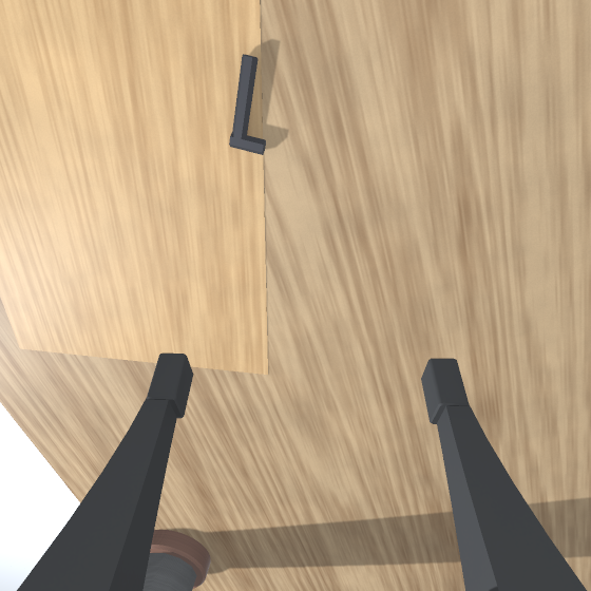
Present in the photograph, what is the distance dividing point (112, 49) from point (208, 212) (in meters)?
0.107

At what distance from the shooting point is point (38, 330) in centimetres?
35.6

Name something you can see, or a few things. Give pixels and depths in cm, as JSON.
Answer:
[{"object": "hex key", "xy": [245, 108], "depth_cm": 24.0}]

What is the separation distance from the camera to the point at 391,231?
271 millimetres

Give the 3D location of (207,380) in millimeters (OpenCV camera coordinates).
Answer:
(-76, 73, 357)

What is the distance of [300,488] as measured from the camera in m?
0.408

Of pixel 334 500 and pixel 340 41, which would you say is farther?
pixel 334 500

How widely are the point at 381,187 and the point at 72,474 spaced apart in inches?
17.33

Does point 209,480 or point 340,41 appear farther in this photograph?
point 209,480

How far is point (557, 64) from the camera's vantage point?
21.6 cm

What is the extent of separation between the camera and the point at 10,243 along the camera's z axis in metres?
0.317

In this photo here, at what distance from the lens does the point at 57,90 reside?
25.7 cm

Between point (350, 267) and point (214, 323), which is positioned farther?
point (214, 323)

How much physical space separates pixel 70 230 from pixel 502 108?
295 millimetres

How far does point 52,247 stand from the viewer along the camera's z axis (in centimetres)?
31.4

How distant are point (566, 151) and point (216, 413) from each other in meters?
0.324

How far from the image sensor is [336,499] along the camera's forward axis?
0.409 meters

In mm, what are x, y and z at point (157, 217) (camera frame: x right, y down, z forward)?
(-96, -54, 290)
